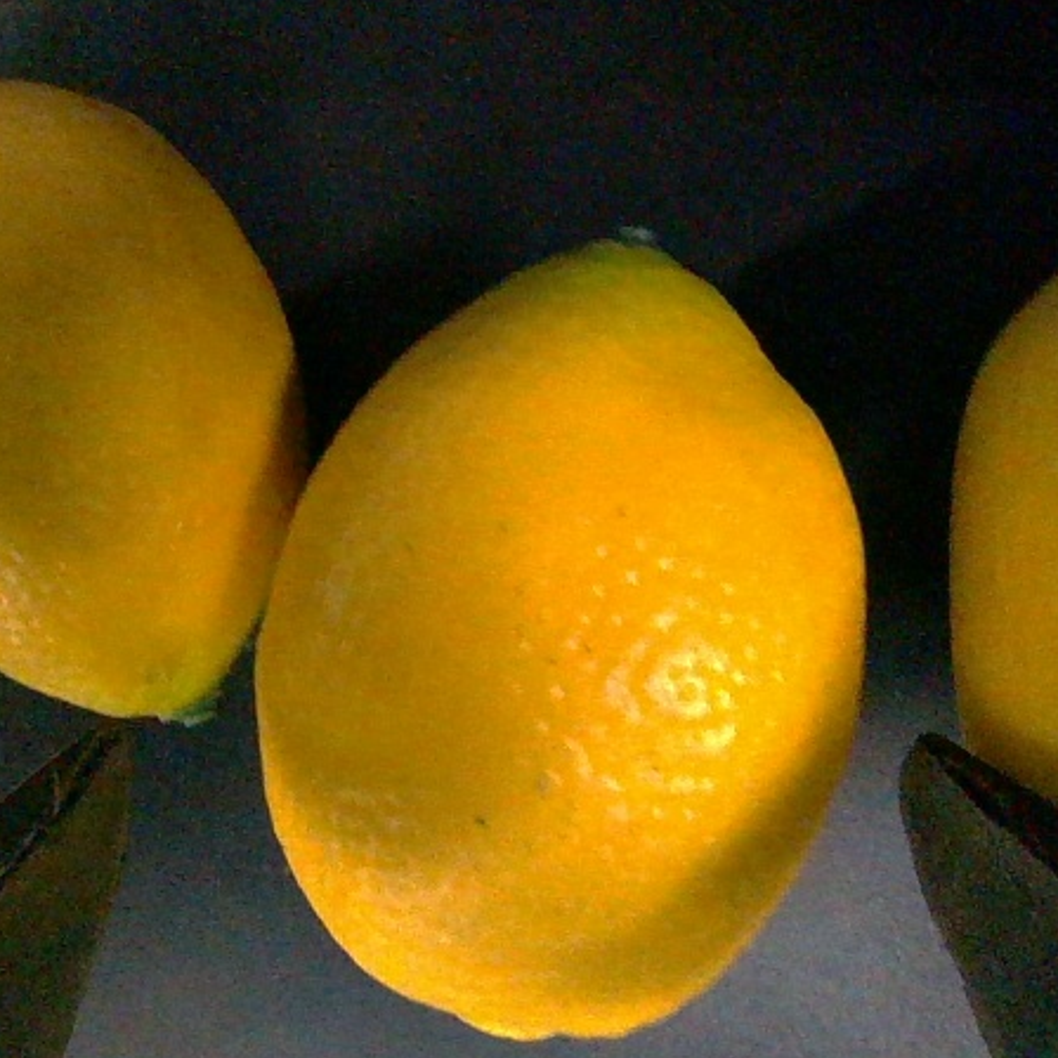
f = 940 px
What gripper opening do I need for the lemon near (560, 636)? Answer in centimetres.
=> 5.9 cm.
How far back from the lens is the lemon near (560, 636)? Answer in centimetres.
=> 8.0 cm.
